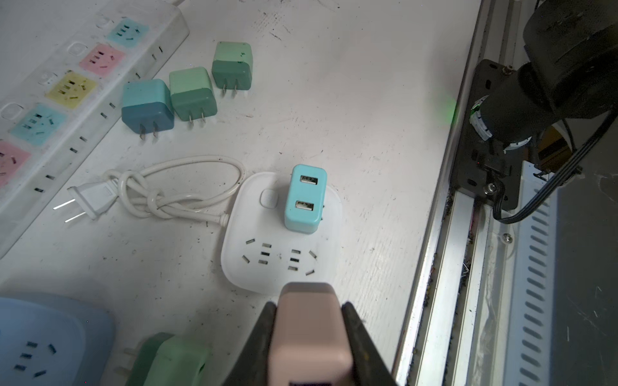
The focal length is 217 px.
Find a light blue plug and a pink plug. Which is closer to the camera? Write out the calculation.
Light blue plug: at (305, 196), depth ~ 15.2 cm
Pink plug: at (309, 341), depth ~ 6.5 cm
Depths: 6.5 < 15.2
Answer: pink plug
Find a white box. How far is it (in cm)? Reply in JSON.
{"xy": [281, 264], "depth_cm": 17.8}
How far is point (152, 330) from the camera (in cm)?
18.3
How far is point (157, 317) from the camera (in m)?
0.186
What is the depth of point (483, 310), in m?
0.207
